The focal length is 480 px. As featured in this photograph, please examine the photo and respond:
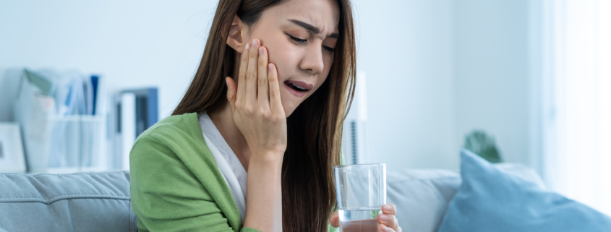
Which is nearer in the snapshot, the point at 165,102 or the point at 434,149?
the point at 165,102

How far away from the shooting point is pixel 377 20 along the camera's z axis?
12.9ft

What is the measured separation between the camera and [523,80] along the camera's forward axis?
12.3 ft

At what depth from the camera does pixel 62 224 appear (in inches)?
38.5

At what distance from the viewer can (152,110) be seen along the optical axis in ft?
8.60

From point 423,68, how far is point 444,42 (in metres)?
0.34

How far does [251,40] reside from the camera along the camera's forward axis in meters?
1.08

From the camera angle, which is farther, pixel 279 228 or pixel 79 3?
pixel 79 3

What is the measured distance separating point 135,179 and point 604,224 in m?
1.26

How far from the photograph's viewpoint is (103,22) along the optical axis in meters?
2.68

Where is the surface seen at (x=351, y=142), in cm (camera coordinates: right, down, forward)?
(25, 14, 257)

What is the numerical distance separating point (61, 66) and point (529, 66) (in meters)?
3.24

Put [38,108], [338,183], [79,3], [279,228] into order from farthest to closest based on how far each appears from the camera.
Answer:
[79,3]
[38,108]
[279,228]
[338,183]

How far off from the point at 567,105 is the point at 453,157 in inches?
49.1

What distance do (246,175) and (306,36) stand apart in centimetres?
35

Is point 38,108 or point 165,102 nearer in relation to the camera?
point 38,108

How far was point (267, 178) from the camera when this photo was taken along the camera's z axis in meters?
1.00

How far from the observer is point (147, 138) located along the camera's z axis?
36.9 inches

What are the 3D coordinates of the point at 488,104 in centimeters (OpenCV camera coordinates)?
(155, -10, 404)

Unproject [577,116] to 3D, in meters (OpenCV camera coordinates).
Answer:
(1.87, 0.00, 3.27)

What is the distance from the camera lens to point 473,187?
4.94ft

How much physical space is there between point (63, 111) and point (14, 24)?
21.5 inches

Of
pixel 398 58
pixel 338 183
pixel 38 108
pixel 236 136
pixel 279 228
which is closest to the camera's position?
pixel 338 183
